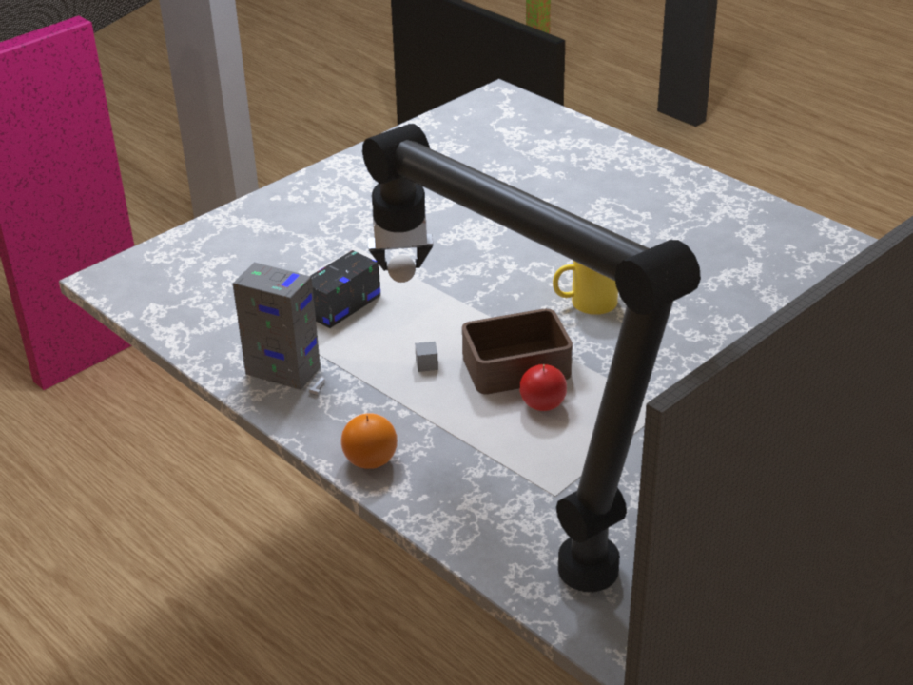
Looking through the camera, the ball located at [401, 268] is about 1.90 m away.
From where the picture was taken, the cube located at [426, 356] is about 2.14 m away.
Given the point at [736, 173] and the bin located at [514, 348], the farther one from the lens is the point at [736, 173].
Between the point at [178, 580] and the point at [236, 294], the object deeper in the scene is the point at [178, 580].
The Euclidean distance from the cube located at [426, 356] to the box located at [344, 287] measures 0.20 m.
